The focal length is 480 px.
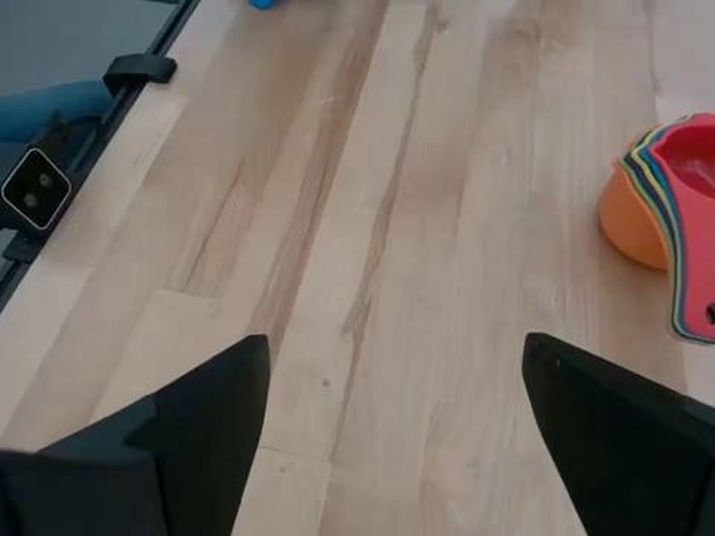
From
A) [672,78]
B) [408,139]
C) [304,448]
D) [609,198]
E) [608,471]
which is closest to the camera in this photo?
[608,471]

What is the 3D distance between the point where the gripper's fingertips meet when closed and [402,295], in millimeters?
192

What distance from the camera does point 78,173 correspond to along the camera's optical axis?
0.351 meters

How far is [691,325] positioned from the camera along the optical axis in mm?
227

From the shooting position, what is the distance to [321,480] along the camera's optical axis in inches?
9.80

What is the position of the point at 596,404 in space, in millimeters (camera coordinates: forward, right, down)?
(80, 39, 22)

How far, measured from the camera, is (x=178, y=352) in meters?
0.285

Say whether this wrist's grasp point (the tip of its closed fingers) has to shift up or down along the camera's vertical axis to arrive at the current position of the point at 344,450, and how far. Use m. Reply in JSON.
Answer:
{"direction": "down", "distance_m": 0.077}

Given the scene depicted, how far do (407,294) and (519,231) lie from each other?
0.088 meters

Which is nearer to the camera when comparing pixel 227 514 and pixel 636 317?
pixel 227 514

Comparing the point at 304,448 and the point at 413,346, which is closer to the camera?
the point at 304,448

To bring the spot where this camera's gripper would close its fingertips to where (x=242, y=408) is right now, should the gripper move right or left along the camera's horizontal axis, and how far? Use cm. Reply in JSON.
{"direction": "left", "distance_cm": 2.9}

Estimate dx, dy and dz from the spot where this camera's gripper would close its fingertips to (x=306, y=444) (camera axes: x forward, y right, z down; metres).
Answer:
(0.149, -0.036, 0.075)

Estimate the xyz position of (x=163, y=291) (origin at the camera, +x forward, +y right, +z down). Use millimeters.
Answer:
(306, -124, 15)

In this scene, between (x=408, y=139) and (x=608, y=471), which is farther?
(x=408, y=139)

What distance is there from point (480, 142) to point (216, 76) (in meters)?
0.225

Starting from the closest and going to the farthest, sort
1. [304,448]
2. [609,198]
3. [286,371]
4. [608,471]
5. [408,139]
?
[608,471], [304,448], [286,371], [609,198], [408,139]

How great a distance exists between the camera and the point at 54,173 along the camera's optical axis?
0.324 m

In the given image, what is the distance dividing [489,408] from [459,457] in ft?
0.104

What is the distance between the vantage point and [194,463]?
6.8 cm

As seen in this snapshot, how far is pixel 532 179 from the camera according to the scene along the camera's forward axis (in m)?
0.344

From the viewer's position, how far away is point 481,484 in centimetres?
24.7

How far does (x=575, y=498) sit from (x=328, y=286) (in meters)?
0.227

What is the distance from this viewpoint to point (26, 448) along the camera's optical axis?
260mm

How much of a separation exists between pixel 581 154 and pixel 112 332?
342 millimetres

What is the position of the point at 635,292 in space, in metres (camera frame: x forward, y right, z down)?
(0.299, 0.170, 0.015)

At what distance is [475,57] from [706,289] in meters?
0.269
